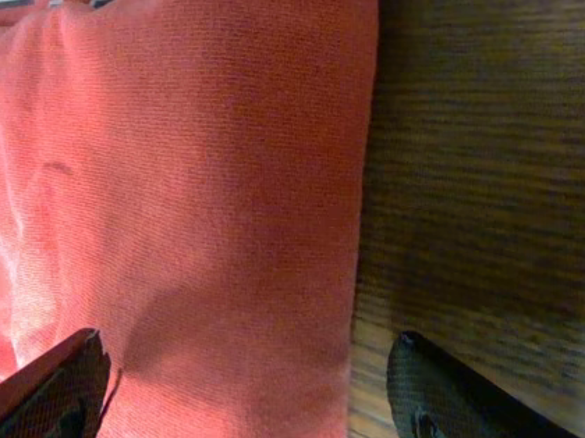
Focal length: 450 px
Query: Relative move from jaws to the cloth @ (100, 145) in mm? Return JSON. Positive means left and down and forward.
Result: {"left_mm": 38, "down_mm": -33, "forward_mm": 39}
